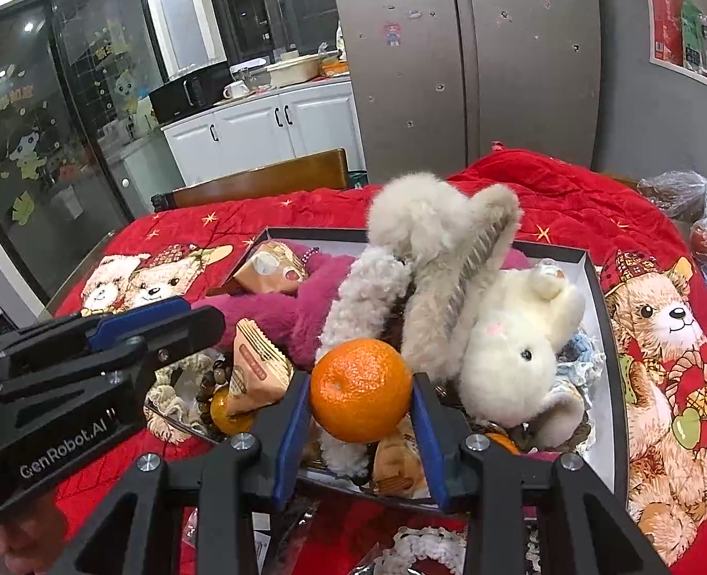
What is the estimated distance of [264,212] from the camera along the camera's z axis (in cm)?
42.3

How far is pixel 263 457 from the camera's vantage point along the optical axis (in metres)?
0.070

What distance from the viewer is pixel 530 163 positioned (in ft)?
1.162

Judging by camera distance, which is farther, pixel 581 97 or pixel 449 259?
pixel 581 97

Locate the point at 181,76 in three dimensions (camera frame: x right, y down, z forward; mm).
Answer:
(-995, -1215, 1369)

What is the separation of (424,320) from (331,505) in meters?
0.127

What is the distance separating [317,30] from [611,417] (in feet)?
6.947

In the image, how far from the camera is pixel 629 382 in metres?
0.166

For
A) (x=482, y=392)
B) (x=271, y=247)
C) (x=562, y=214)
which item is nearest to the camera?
(x=482, y=392)

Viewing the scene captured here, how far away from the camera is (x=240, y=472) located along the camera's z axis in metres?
0.063

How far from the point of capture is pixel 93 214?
1.367m

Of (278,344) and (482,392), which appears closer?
(482,392)

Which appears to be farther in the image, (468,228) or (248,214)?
(248,214)

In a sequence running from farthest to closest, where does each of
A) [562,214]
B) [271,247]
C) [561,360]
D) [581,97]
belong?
[581,97]
[562,214]
[271,247]
[561,360]

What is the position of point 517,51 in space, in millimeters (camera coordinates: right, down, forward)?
(522, -763, 727)

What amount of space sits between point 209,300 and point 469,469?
19.1cm

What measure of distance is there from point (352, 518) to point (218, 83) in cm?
209.7

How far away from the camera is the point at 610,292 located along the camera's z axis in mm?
220

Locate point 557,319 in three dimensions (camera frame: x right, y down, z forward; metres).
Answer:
(0.103, 0.016, 0.140)

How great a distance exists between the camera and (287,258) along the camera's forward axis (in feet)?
0.721

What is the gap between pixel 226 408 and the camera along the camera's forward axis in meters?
0.170

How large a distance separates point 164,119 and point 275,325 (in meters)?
2.110

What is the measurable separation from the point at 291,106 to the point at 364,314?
1.630 metres
